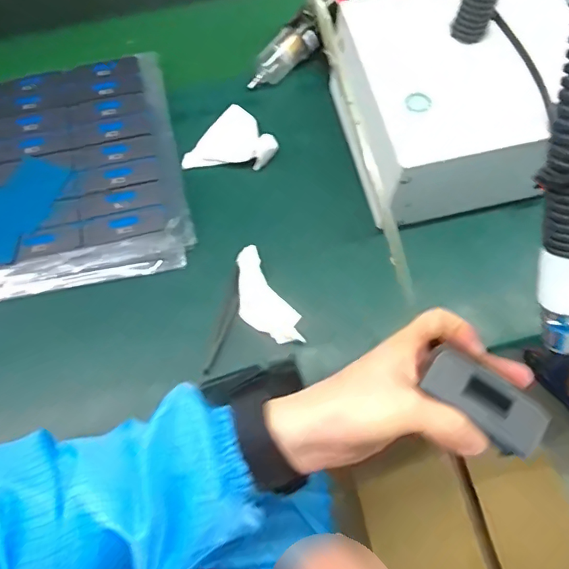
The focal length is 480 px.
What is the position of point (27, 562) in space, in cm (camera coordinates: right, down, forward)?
(-13.9, 15.1, 26.2)

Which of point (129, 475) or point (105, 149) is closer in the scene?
point (129, 475)

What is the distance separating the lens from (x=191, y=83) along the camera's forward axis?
51.3cm

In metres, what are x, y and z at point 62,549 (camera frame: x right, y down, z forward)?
(-0.121, 0.144, 0.263)

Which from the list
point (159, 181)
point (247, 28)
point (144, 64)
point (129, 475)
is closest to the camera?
point (129, 475)

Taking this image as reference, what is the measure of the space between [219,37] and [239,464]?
1.718ft

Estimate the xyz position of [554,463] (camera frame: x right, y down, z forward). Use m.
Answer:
(0.589, 0.392, 1.054)

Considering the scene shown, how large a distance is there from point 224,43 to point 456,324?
0.477 metres

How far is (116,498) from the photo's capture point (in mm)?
260

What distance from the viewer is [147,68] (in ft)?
1.635

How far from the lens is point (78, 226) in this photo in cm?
42.9

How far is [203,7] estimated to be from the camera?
588 mm

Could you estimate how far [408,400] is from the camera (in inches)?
10.40

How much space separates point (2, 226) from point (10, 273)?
42 millimetres

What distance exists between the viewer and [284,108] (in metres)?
0.492

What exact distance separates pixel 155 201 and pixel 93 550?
0.928ft

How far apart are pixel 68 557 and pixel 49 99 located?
41.6cm

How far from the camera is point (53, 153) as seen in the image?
1.501ft

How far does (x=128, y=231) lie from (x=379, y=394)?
0.272 meters

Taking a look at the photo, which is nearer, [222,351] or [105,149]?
[222,351]

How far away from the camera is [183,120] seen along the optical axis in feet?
1.584

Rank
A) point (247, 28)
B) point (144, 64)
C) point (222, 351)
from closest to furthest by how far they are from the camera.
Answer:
point (222, 351)
point (144, 64)
point (247, 28)

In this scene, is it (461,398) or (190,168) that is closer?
(461,398)
